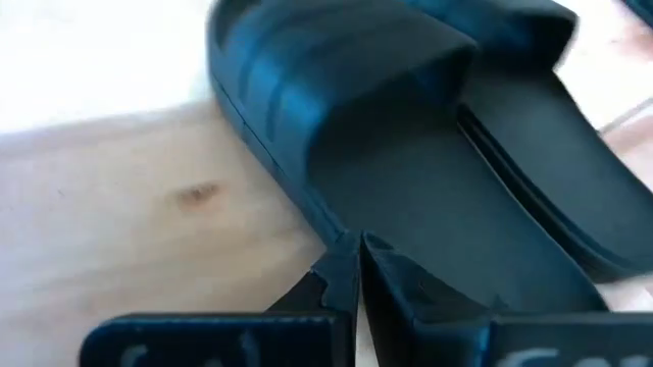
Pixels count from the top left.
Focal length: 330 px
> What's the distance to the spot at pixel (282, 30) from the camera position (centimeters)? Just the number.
12.6
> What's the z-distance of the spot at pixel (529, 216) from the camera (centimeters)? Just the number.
15.0
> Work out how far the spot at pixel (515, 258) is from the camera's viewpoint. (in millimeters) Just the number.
137
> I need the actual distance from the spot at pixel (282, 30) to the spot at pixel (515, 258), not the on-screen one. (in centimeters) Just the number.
13.2
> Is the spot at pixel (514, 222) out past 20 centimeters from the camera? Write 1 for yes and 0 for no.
0
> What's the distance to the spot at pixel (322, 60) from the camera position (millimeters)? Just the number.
118
